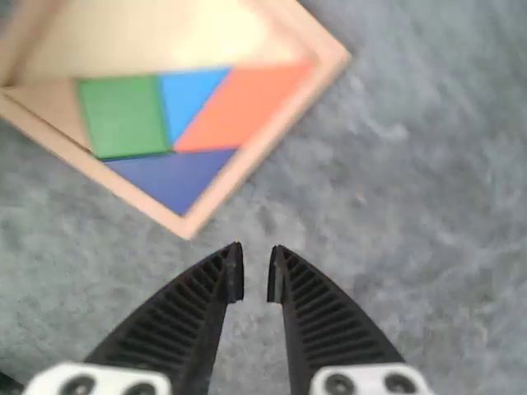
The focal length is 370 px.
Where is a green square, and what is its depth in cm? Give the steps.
Location: (123, 113)
Edges: (119, 77), (128, 156)
Span in pixels = √((128 − 119)² + (156 − 77)²) = 80 px
True span ≈ 3.6 cm
Distance = focal length × true span ÷ span in pixels = 370 × 3.6 ÷ 80 = 16.6 cm
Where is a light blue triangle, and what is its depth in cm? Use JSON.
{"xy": [185, 90], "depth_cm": 17.2}
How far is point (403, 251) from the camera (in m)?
0.210
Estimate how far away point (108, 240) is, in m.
0.203
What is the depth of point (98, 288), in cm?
21.3
